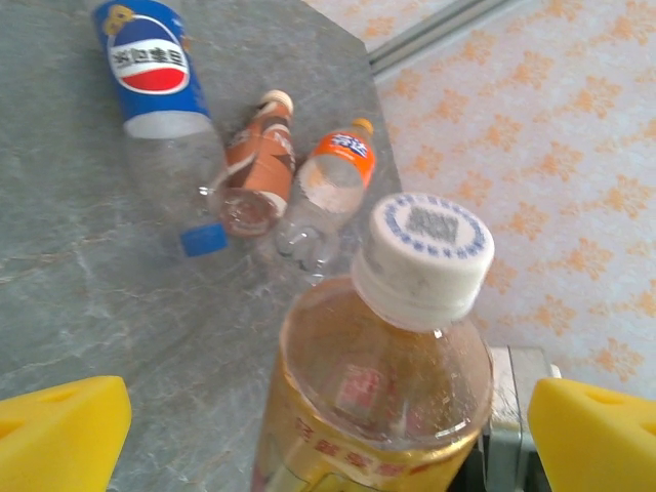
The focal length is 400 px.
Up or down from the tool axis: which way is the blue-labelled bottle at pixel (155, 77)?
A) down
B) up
B
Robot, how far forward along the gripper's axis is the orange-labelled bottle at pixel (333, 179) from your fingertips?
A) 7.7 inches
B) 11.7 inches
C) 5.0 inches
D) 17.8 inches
B
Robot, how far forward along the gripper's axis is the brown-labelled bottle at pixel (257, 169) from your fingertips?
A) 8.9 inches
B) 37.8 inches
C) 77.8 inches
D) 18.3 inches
A
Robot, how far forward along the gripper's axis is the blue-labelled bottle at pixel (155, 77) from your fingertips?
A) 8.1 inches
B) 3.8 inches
A
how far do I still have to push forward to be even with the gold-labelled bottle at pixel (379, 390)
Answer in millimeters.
6 millimeters.
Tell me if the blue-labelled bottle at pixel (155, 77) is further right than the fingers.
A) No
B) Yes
A
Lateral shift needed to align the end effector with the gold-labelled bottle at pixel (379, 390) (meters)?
0.013 meters right.
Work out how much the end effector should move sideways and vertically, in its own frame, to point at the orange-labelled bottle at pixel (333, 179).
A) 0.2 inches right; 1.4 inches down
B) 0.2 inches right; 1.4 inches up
A
